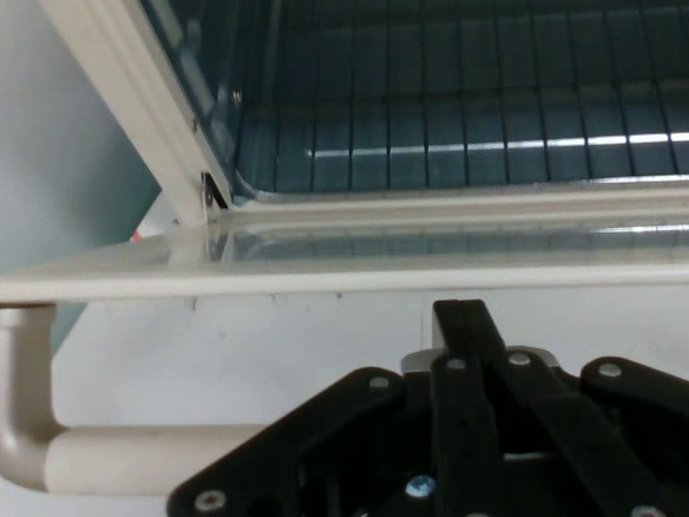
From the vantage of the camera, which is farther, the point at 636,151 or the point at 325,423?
the point at 636,151

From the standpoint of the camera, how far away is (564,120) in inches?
17.07

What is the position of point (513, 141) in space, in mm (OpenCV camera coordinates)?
(103, -71, 433)

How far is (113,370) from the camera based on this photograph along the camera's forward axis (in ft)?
1.40

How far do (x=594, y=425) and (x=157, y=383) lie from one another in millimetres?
340

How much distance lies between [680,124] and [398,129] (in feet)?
0.54

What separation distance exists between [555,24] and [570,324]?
0.662ft

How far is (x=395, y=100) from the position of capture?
0.46m

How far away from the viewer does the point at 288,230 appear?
0.41 m

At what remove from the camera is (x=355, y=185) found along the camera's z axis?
1.429 ft

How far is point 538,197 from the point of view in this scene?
0.41 meters

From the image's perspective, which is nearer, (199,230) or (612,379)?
(612,379)

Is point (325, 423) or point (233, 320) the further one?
point (233, 320)

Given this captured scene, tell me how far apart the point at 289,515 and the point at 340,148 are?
1.193 feet

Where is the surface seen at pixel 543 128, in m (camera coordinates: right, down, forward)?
(0.121, -0.079, 0.434)

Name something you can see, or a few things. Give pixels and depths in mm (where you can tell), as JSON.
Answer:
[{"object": "rack", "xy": [506, 115], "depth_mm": 442}, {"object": "handle", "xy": [118, 457]}]

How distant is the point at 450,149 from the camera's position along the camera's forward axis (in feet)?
1.43

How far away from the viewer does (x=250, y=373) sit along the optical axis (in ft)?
1.34
